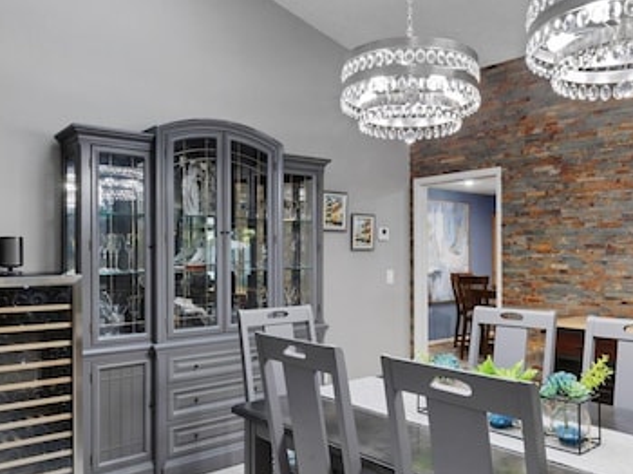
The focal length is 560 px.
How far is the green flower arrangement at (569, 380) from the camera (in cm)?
183.5
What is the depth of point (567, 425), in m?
1.817
